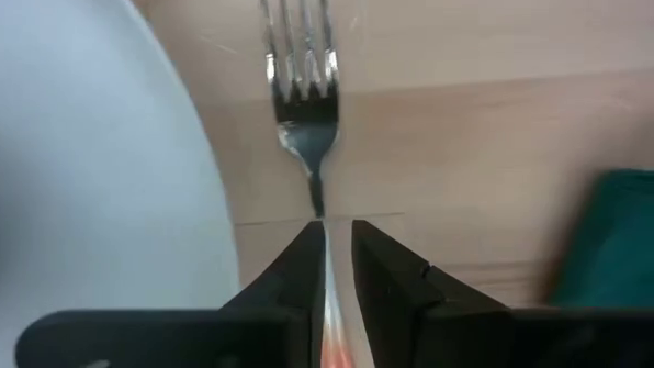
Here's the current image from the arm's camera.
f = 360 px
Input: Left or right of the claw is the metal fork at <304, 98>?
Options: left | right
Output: left
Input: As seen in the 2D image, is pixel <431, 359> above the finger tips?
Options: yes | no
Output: no
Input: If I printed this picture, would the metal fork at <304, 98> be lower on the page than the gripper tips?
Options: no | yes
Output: no
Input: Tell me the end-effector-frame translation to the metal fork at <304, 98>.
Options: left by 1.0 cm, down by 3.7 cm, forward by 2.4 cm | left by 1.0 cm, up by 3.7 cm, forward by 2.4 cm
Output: left by 1.0 cm, up by 3.7 cm, forward by 2.4 cm
